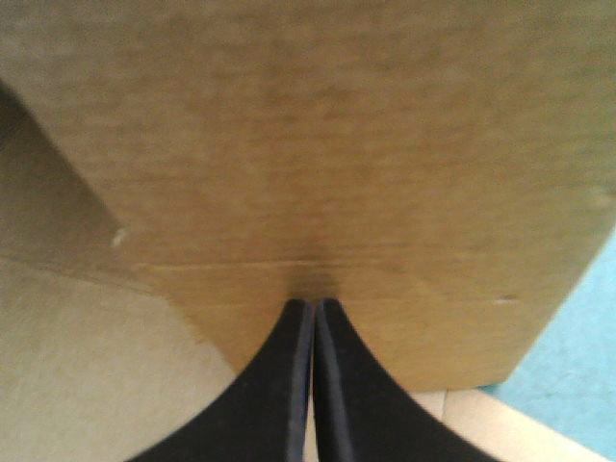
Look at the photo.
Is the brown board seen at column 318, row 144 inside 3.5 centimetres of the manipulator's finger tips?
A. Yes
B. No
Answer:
B
